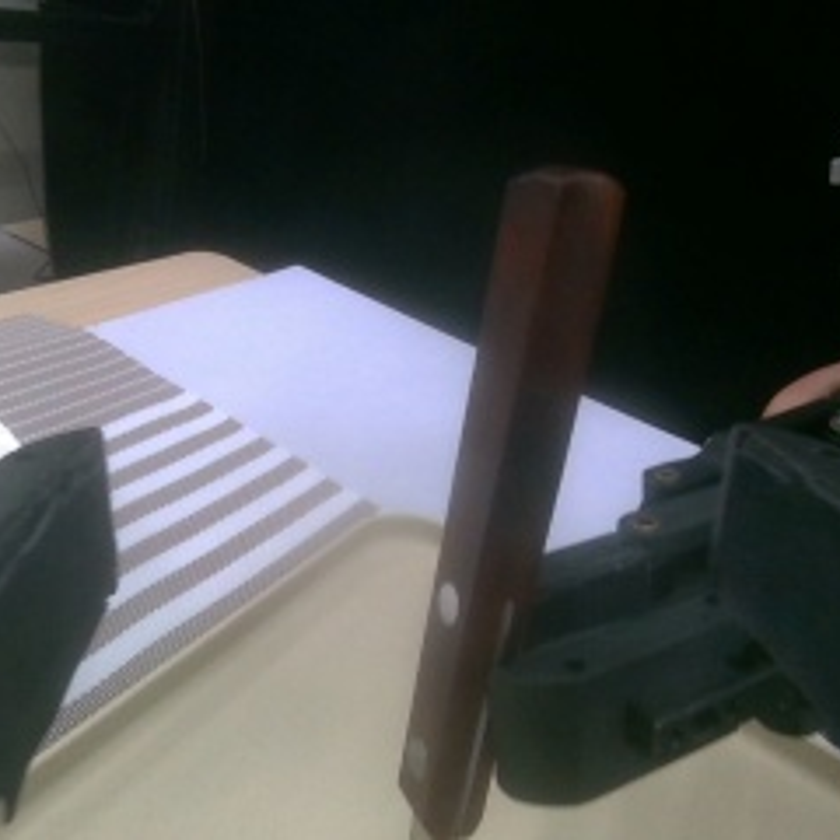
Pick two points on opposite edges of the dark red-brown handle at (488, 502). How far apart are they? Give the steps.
Physical span: about 1.4 cm
Endpoints: (452, 496), (552, 514)
Span in the image = sqrt((552 - 452)^2 + (514 - 496)^2) = 102 px
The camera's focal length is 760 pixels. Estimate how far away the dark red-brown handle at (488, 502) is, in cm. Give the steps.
Distance from the camera = focal length * physical span / span in the image = 760 * 1.4 / 102 = 10.4 cm
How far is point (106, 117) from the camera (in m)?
1.378
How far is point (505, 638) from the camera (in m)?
0.111
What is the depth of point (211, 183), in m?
1.295
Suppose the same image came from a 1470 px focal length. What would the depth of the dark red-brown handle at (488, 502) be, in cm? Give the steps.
Distance from the camera = focal length * physical span / span in the image = 1470 * 1.4 / 102 = 20.2 cm
